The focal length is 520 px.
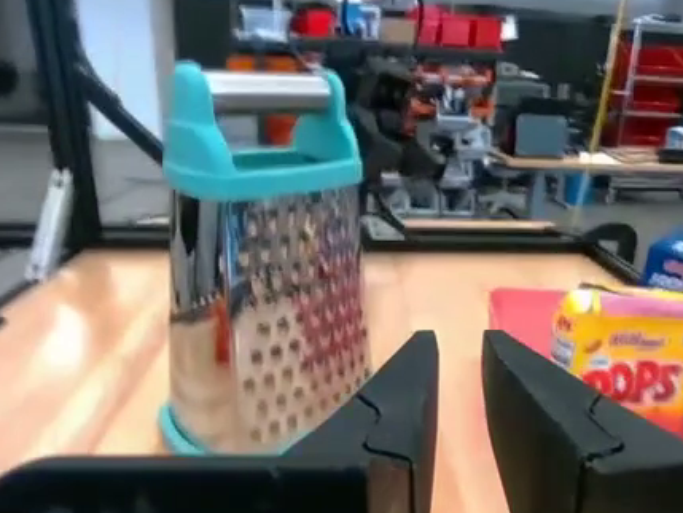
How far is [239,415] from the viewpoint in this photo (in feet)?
1.08

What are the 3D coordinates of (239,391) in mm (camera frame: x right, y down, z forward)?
(-61, 83, 326)

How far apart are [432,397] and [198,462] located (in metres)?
0.05

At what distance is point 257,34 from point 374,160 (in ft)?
7.68

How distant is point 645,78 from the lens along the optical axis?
3721 mm

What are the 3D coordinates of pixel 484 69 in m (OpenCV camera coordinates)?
(0.616, -0.803, 2.157)

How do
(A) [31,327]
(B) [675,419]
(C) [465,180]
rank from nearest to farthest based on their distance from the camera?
(B) [675,419]
(A) [31,327]
(C) [465,180]

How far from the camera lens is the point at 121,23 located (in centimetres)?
477.9

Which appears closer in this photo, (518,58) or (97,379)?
(97,379)

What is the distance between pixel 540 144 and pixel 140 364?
2.07 m

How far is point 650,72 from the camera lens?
3716mm

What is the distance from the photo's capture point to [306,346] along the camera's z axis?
34.4 centimetres

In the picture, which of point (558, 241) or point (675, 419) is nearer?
point (675, 419)

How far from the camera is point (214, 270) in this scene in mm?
313

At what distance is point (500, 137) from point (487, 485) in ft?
7.14

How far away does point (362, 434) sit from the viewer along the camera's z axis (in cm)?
6.3

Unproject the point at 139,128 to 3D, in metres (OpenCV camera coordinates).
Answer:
(-0.255, -0.164, 0.696)

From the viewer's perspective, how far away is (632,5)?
4.38 meters

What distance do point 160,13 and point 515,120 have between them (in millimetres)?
3647

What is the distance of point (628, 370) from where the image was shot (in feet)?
0.92

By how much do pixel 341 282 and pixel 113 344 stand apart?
25.8cm

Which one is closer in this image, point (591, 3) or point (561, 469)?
point (561, 469)

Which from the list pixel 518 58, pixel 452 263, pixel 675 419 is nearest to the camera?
pixel 675 419
